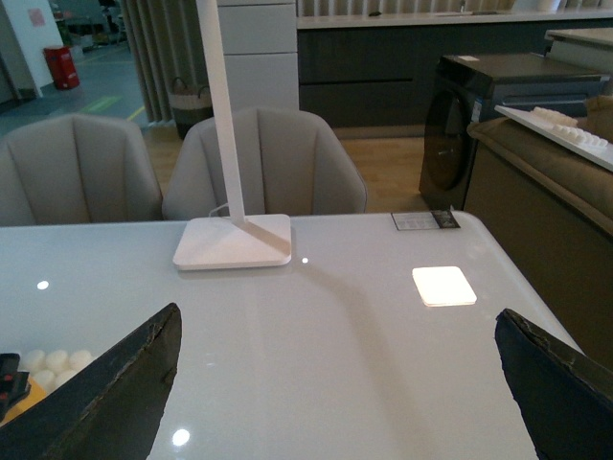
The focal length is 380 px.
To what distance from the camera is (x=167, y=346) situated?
89 millimetres

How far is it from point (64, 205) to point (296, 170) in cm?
63.1

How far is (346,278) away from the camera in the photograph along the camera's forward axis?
2.282ft

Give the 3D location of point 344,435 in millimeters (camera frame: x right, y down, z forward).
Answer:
(45, 238, 449)

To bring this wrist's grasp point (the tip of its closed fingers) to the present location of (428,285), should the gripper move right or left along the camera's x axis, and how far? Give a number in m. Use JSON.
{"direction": "right", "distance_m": 0.208}

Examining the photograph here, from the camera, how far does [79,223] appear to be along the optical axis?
1.046m

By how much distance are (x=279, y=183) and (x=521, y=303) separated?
66.4cm

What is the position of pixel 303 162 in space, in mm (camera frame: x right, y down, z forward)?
(-10, -195, 1032)

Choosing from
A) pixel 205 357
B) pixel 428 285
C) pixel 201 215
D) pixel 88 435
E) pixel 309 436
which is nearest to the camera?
pixel 88 435

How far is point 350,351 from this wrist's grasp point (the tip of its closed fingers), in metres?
0.481

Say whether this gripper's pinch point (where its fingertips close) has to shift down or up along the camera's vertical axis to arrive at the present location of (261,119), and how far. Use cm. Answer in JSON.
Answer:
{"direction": "up", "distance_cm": 33.2}

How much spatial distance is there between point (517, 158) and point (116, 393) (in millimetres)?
1640

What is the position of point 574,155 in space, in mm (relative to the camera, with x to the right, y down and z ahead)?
(877, -259, 1239)

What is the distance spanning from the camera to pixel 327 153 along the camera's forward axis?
3.289ft

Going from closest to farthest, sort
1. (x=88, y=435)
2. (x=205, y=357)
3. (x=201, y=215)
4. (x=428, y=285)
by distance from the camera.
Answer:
(x=88, y=435) < (x=205, y=357) < (x=428, y=285) < (x=201, y=215)

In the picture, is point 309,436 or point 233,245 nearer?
point 309,436

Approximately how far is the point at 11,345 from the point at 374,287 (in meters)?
0.565

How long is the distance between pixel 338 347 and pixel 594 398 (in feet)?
1.681

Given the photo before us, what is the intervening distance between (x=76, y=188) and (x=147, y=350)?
3.649 feet

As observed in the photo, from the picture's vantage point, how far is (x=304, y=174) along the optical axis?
1042 millimetres

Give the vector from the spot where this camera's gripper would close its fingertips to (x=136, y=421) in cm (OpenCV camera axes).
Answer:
(-4.3, 1.6, -2.2)

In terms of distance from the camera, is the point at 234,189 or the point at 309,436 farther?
the point at 234,189

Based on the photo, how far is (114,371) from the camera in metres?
0.073

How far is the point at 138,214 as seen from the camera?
38.87 inches

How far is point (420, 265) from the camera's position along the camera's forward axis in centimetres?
72.2

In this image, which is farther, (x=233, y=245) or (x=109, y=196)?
(x=109, y=196)

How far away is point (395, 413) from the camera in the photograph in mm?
471
